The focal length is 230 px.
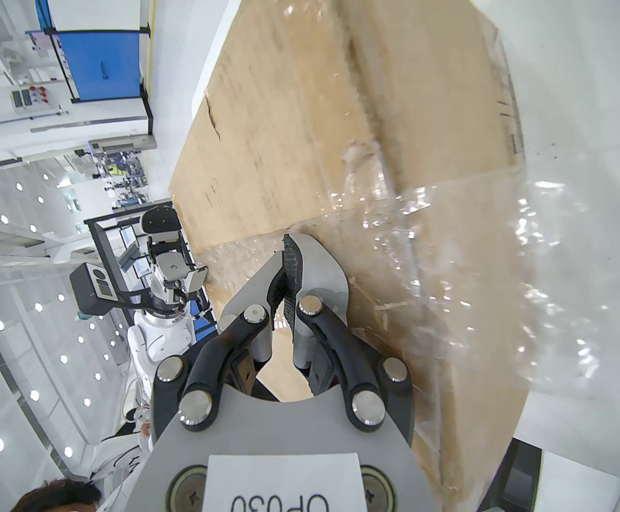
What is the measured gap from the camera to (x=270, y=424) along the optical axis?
0.057 metres

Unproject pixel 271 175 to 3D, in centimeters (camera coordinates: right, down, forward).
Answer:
(-1.3, -3.7, 11.8)

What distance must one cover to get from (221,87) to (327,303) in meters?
0.122

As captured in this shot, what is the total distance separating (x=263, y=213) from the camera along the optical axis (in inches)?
5.49

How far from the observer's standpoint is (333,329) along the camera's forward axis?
0.259 ft

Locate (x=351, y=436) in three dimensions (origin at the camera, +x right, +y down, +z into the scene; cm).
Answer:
(1.3, 4.6, 5.5)

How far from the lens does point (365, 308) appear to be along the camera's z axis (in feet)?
0.332

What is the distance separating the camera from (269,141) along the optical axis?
109 mm

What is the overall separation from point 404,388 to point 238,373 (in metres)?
0.053

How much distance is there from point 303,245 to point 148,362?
0.435 meters

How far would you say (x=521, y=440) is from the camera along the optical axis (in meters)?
0.182

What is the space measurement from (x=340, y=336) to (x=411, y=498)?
0.041 metres

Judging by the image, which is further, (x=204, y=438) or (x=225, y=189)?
(x=225, y=189)

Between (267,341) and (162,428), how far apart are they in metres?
0.039

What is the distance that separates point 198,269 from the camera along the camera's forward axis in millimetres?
292

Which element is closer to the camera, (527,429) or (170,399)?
(170,399)

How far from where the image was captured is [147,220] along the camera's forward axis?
0.326 m

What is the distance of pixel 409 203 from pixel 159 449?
96 mm

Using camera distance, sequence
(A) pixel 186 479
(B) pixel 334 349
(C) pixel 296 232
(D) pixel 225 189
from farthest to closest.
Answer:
(D) pixel 225 189 → (C) pixel 296 232 → (B) pixel 334 349 → (A) pixel 186 479

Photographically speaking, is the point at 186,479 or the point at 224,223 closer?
the point at 186,479

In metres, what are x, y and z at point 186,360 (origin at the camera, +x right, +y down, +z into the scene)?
(-0.036, 0.035, 0.074)

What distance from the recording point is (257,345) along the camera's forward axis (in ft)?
0.280

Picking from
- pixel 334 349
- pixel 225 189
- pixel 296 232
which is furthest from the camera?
pixel 225 189
